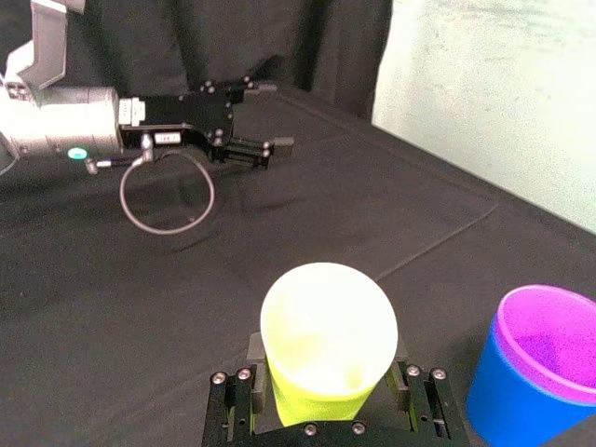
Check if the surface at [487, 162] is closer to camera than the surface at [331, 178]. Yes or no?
No.
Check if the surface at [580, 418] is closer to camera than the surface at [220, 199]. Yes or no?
Yes.
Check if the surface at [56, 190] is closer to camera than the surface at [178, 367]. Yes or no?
No.
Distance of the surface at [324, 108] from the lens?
68.1 cm.
